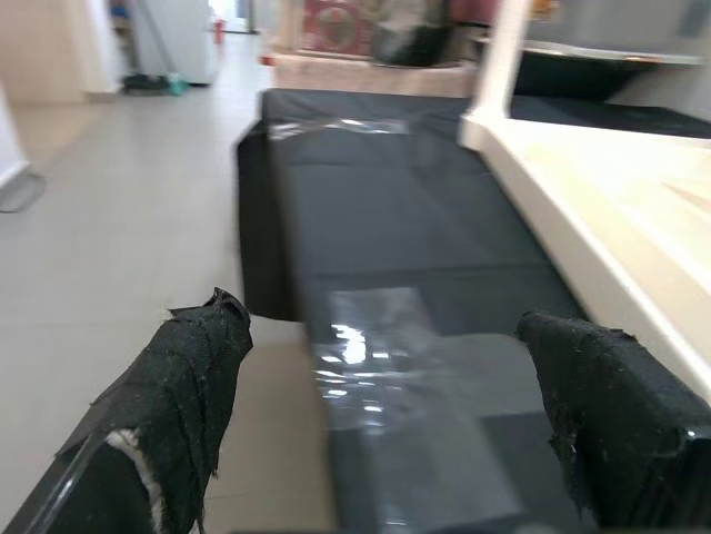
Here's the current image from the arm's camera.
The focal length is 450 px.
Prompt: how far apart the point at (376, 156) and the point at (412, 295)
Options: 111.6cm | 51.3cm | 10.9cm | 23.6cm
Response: 23.6cm

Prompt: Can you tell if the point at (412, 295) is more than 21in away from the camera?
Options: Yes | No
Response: No

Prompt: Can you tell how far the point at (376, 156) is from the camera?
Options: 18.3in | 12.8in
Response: 18.3in

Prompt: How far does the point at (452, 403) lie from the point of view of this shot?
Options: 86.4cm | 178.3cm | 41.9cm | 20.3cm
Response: 20.3cm

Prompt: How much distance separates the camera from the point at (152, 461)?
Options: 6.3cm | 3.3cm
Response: 6.3cm

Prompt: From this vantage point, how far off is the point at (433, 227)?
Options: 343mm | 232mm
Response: 343mm

